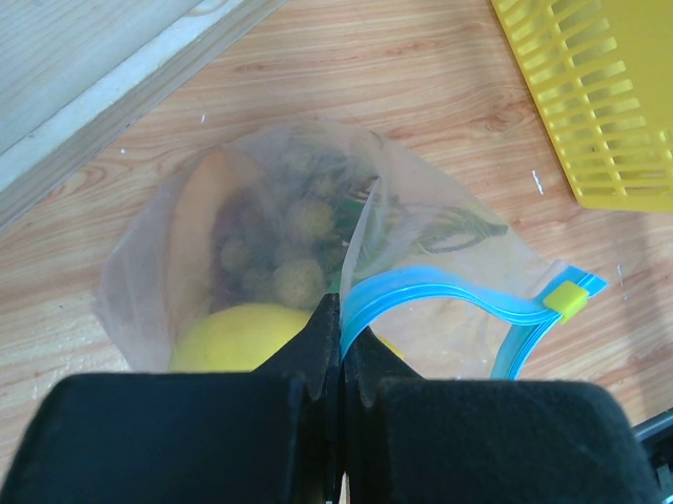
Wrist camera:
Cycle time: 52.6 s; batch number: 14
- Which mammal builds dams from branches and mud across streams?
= The beaver
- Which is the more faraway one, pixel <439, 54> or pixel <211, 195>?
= pixel <439, 54>
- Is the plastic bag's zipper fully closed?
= No, it is open.
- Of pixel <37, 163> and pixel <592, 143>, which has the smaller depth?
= pixel <37, 163>
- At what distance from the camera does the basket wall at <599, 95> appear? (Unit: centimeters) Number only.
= 32.8
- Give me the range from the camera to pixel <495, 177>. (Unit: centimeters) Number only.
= 39.7
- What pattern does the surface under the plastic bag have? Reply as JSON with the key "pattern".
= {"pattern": "wood grain"}
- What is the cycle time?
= 52.6 s
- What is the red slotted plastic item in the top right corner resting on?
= The slotted plastic item in the top right corner is yellow, not red, and it rests on the wood-look surface.
